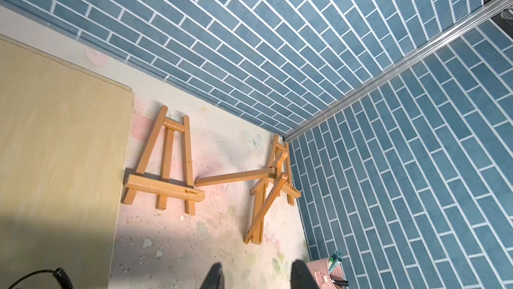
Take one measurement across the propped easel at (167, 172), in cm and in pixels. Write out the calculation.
Real span ≈ 23.0 cm
Opposite edges: (161, 209), (176, 121)
Apparent span = √((176 - 161)² + (209 - 121)²) = 89 px
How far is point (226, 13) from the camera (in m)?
0.650
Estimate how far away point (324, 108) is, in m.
1.094
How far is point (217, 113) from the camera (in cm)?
88.5
